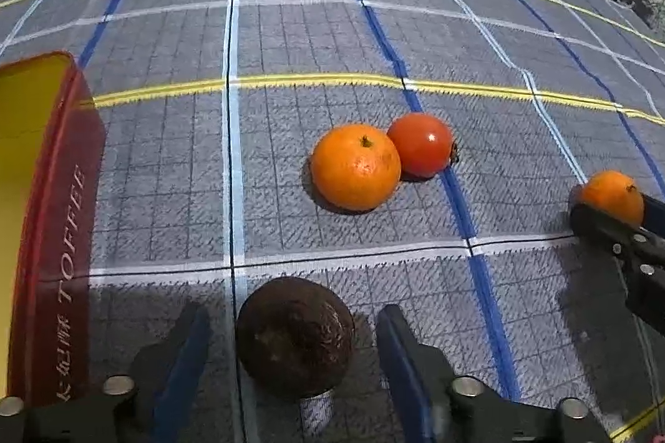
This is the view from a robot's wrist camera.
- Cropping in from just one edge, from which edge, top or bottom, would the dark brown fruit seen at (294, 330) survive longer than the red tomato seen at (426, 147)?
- Top.
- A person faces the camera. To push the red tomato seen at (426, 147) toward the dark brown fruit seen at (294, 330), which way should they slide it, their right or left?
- Right.
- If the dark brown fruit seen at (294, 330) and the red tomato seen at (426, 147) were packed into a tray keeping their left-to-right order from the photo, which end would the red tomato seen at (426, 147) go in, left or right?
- Right.
